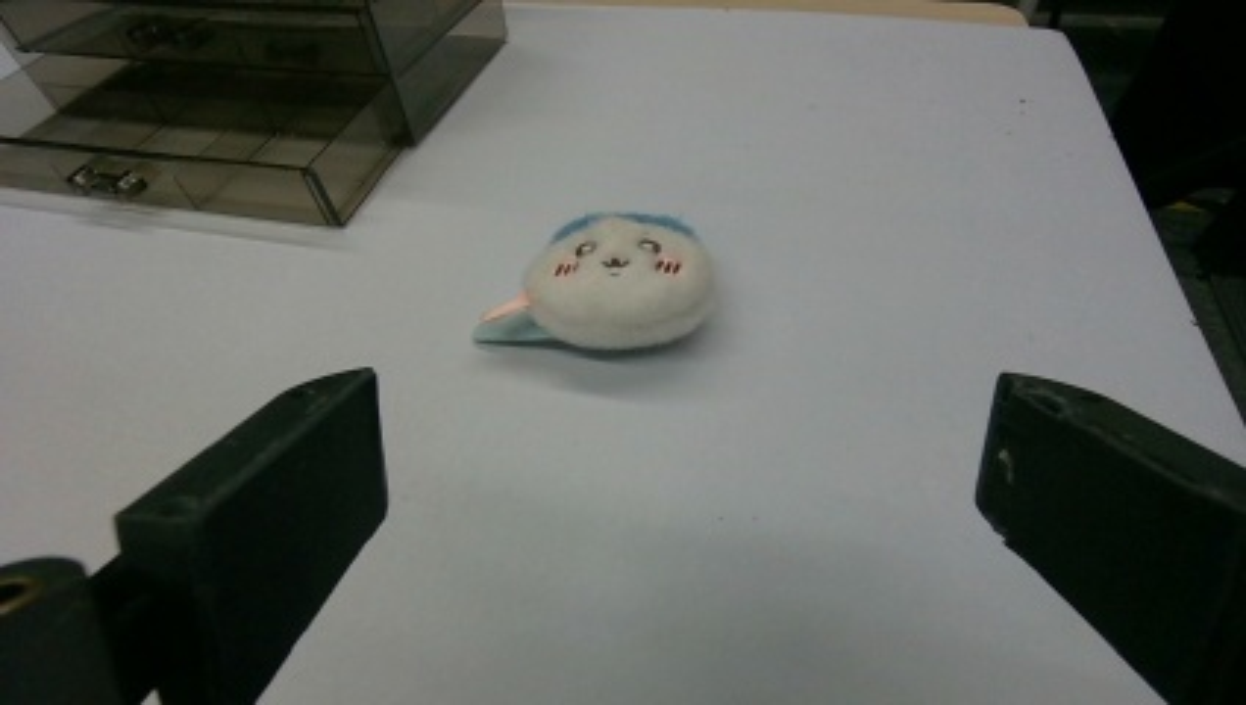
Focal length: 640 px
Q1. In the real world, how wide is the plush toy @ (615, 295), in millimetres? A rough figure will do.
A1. 61 millimetres

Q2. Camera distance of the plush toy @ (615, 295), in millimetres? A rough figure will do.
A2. 197 millimetres

